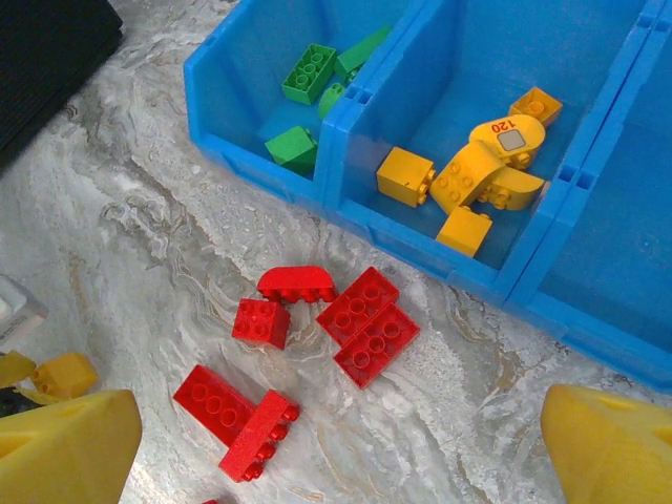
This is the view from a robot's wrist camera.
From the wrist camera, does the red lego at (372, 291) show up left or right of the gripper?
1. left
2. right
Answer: 2
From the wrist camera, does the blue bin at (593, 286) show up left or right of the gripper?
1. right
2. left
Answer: 1
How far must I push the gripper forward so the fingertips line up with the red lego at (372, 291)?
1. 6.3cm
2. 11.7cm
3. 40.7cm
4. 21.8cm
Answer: 4
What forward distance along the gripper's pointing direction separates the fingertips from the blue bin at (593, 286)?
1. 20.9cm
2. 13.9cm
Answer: 1
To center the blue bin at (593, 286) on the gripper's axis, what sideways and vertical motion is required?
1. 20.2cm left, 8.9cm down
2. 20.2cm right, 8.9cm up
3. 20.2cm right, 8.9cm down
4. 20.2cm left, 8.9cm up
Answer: 3
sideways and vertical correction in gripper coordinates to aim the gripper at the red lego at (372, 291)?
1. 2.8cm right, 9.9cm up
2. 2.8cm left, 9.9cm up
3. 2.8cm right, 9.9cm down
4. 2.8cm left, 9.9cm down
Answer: 3
